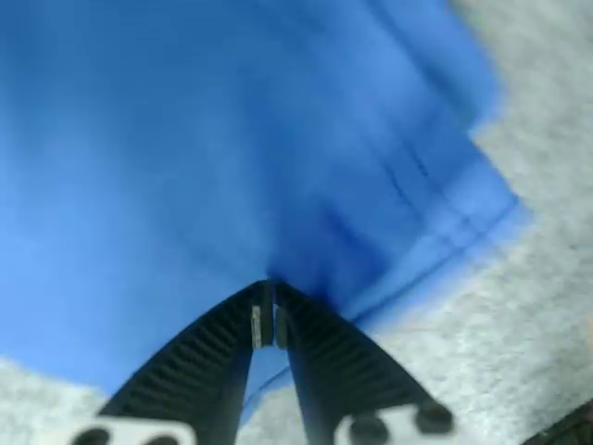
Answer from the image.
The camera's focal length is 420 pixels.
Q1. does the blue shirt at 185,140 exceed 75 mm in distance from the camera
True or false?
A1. true

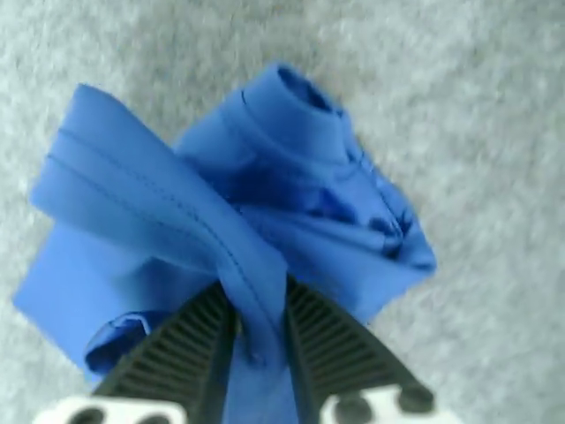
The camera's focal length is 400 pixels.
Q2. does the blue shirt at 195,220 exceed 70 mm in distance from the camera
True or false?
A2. true

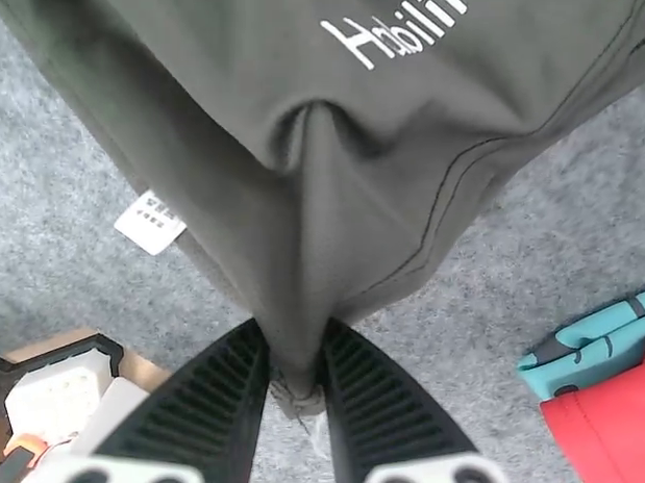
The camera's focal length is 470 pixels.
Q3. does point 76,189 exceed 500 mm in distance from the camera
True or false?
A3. false

